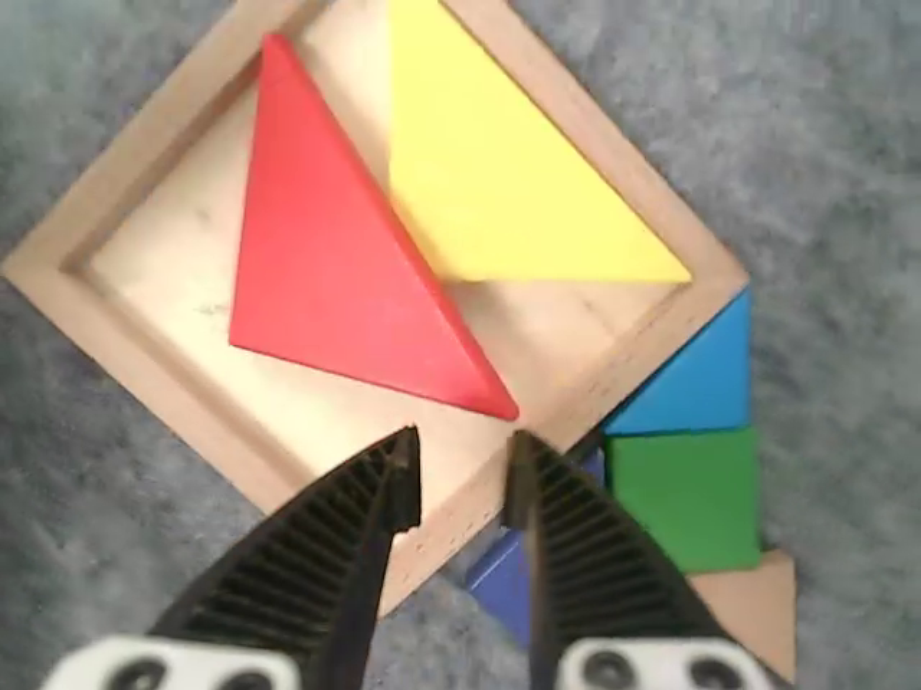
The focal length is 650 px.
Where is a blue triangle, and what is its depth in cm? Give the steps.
Position in the image: (698, 391)
Endpoints: (674, 357), (738, 426)
Apparent size = √((738 − 674)² + (426 − 357)²) = 94 px
Actual size ≈ 2.3 cm
Distance = focal length × actual size ÷ apparent size = 650 × 2.3 ÷ 94 = 15.9 cm
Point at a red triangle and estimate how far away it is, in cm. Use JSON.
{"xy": [340, 295], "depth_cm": 14.1}
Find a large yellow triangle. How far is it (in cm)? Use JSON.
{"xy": [497, 197], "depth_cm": 14.7}
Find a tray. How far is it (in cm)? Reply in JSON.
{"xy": [125, 265], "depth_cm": 15.5}
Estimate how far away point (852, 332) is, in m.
0.161
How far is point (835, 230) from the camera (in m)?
0.157
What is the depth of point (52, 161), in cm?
15.4
